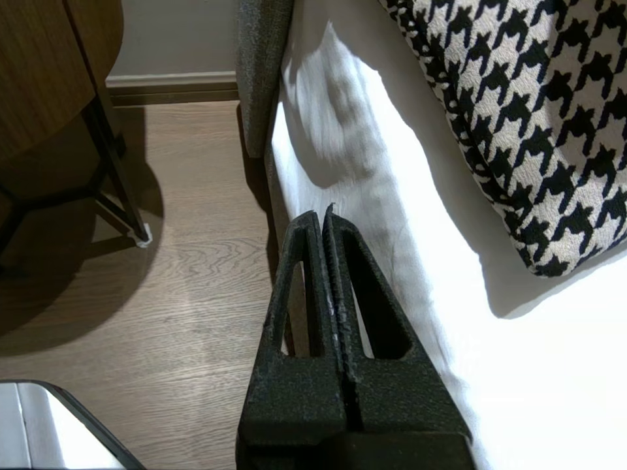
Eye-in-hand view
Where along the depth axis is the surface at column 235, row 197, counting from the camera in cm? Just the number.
91

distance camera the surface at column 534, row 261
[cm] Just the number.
22

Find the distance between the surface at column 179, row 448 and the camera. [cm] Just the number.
68

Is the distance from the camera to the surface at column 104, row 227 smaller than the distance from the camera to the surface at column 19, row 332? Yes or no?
no

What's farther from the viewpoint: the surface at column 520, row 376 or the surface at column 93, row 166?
surface at column 93, row 166

